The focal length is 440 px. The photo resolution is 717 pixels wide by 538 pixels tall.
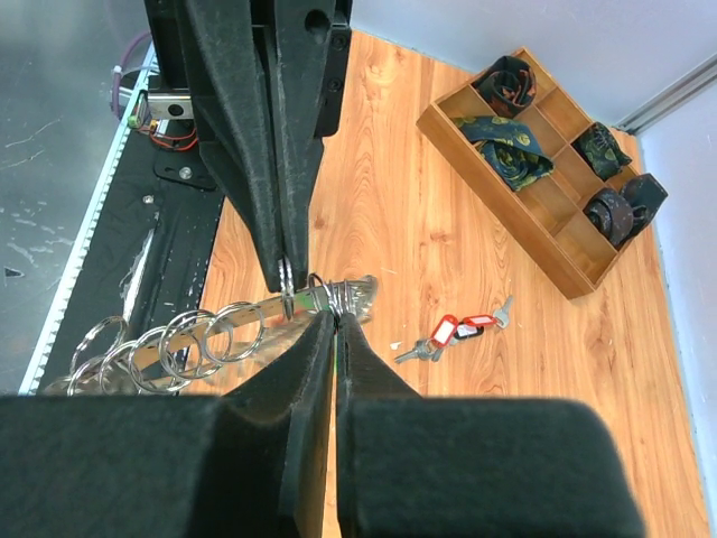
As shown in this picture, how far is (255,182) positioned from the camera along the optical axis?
0.441ft

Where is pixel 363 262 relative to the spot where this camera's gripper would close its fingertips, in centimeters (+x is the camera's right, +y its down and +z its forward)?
(1.7, -2.4, 39.4)

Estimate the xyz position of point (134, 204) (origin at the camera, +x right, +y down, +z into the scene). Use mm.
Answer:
(-238, -66, 469)

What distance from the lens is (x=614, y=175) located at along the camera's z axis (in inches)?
26.62

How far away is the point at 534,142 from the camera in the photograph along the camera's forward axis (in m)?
0.613

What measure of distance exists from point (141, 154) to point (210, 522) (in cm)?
53.2

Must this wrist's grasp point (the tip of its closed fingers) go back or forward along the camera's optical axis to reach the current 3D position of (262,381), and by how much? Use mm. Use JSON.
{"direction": "back", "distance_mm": 62}

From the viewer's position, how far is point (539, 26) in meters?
0.709

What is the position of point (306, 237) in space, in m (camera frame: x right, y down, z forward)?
(-0.016, -0.009, 0.139)

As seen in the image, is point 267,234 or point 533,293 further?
point 533,293

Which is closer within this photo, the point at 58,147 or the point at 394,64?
the point at 58,147

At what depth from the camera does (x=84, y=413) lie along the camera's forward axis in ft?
0.107

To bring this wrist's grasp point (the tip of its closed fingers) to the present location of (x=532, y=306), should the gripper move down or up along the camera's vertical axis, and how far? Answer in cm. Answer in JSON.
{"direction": "down", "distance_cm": 3.7}

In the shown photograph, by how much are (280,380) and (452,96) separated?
2.066 ft

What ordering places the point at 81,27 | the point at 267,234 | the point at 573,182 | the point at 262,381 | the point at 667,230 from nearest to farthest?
1. the point at 262,381
2. the point at 267,234
3. the point at 81,27
4. the point at 573,182
5. the point at 667,230

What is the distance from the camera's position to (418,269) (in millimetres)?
567

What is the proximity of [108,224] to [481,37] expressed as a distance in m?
0.652

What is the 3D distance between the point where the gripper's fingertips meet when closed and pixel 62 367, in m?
0.370

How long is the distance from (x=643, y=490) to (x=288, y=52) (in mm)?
698

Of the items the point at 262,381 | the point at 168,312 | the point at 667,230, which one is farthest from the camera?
the point at 667,230

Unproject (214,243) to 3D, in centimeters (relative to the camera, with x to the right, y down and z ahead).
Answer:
(-15.7, -2.5, 48.7)

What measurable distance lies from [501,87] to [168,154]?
0.483 m

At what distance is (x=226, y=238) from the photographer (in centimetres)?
49.4

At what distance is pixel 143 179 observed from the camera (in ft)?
1.578

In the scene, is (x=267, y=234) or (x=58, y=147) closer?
(x=267, y=234)

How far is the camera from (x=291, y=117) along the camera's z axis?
0.132 metres

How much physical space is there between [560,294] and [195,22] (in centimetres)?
63.0
